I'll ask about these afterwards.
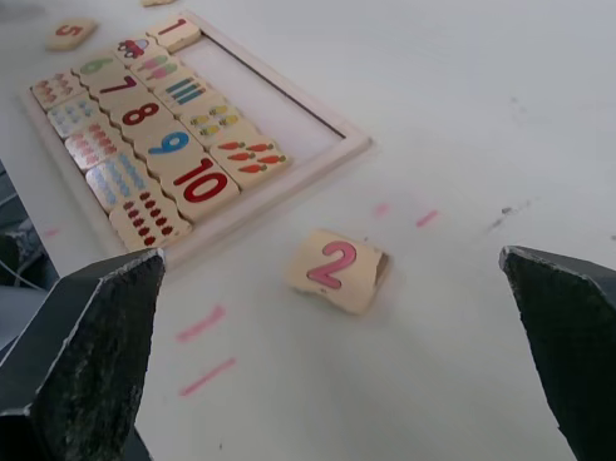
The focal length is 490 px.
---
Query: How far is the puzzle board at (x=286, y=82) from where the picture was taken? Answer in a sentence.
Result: The distance between the lens and the puzzle board at (x=286, y=82) is 27.5 cm.
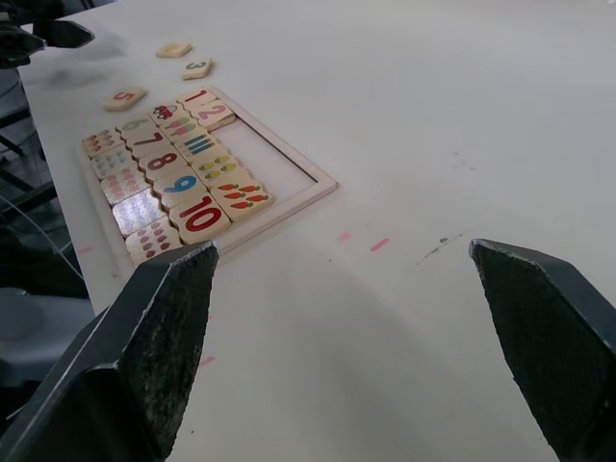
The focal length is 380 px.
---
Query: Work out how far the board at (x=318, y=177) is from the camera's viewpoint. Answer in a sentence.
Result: The board at (x=318, y=177) sits 23.1 cm from the camera.
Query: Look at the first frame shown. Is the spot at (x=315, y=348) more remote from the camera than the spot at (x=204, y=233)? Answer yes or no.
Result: no
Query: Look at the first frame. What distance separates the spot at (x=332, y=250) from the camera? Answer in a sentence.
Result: Seen from the camera, the spot at (x=332, y=250) lies at a depth of 19.6 cm.
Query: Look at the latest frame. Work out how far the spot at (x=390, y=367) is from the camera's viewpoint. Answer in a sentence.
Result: From where the picture was taken, the spot at (x=390, y=367) is about 14.6 cm away.
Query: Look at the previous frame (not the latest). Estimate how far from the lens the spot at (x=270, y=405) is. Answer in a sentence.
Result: The z-distance from the camera to the spot at (x=270, y=405) is 16.2 cm.
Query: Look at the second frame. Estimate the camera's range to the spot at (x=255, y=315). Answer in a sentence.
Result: The distance between the lens and the spot at (x=255, y=315) is 17.3 cm.
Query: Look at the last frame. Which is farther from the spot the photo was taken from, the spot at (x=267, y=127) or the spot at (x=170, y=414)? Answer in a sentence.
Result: Comparing the spot at (x=170, y=414) and the spot at (x=267, y=127), the more distant object is the spot at (x=267, y=127).
